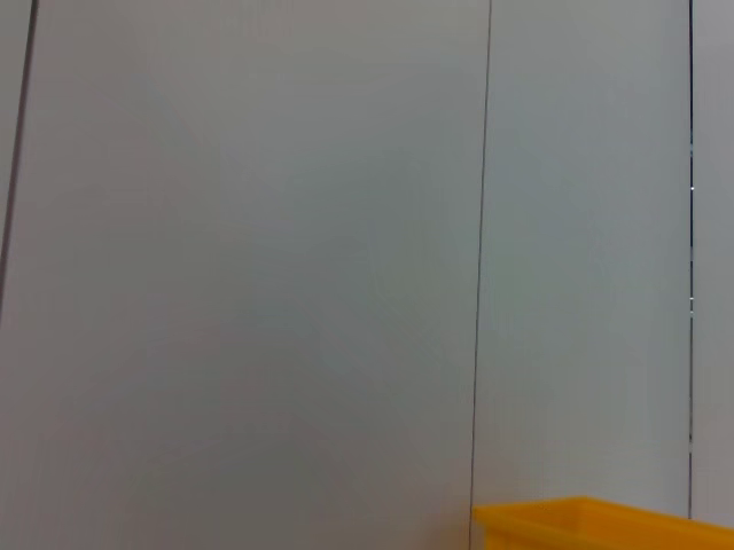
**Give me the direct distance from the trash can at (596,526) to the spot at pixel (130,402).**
42.1 centimeters

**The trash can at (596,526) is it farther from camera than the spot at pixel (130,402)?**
yes

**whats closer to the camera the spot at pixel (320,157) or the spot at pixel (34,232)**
the spot at pixel (34,232)

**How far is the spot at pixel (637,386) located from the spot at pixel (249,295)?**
52.5 centimeters

